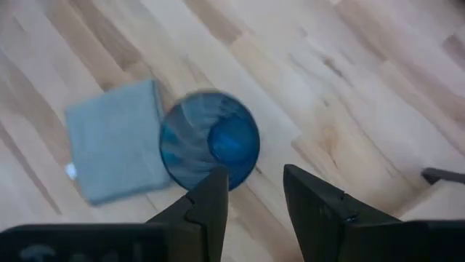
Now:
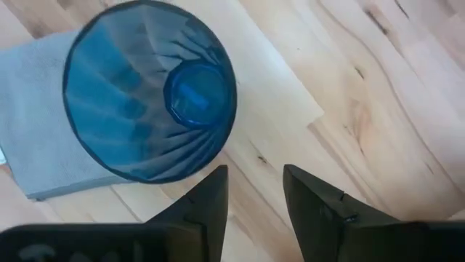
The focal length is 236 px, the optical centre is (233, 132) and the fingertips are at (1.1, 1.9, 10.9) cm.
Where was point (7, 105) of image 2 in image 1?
[79, 138]
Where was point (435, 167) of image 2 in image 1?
[395, 173]
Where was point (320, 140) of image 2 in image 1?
[301, 155]
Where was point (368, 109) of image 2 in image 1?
[335, 130]
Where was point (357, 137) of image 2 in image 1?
[330, 152]
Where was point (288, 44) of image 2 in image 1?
[272, 87]
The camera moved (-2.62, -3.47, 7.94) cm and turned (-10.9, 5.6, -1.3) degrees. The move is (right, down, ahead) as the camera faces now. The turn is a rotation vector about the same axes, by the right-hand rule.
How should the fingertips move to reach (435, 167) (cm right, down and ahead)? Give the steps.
Match in image 1: (395, 173)
Lens distortion: small
Corrected for the turn = (395, 173) rotated by (10.9, -5.6, 1.3) degrees = (361, 130)
Disparity in x = 361 - 435 = -74 px
Pixels from centre = 361 - 233 = 128 px
Depth = (focal length * move right - pixels from centre * move ahead) / disparity = (236 * (-2.62) - 128 * 7.94) / (-74) = (-618.32 - 1016.32) / (-74) = -1634.64 / (-74) = 22.1 cm
Right of the camera: about 19.2 cm
Down from the camera: about 3.3 cm
From the fingertips = (right, down, depth) - fingertips = (19.2, 3.3, 22.1) - (1.1, 1.9, 10.9) = (18.1, 1.4, 11.2) cm
If I closed now, would that point be between the fingertips? no
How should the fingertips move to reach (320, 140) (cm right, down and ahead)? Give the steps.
Match in image 1: (301, 155)
Lens distortion: small
Corrected for the turn = (301, 155) rotated by (10.9, -5.6, 1.3) degrees = (276, 111)
Disparity in x = 276 - 320 = -44 px
Pixels from centre = 276 - 233 = 43 px
Depth = (focal length * move right - pixels from centre * move ahead) / disparity = (236 * (-2.62) - 43 * 7.94) / (-44) = (-618.32 - 341.42) / (-44) = -959.74 / (-44) = 21.8 cm
Right of the camera = (x - centre x) * depth / focal length = (320 - 233) * 21.8 / 236 = 8.0 cm
Down from the camera = (y - centre y) * depth / focal length = (140 - 132) * 21.8 / 236 = 0.7 cm
From the fingertips = (right, down, depth) - fingertips = (8.0, 0.7, 21.8) - (1.1, 1.9, 10.9) = (6.9, -1.2, 10.9) cm
If I closed now, would that point be between the fingertips? no
